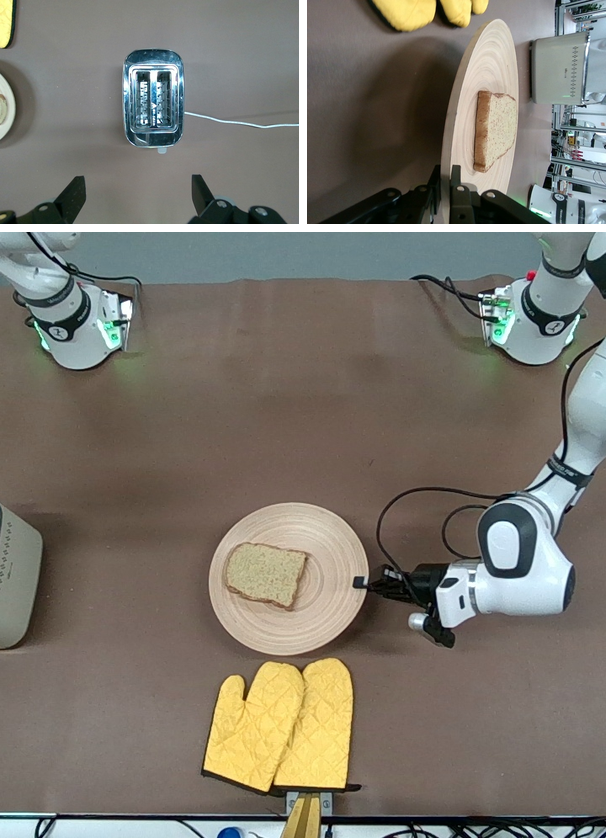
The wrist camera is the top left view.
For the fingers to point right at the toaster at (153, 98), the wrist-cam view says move up.
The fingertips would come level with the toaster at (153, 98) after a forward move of 29.3 cm.
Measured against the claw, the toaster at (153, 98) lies right.
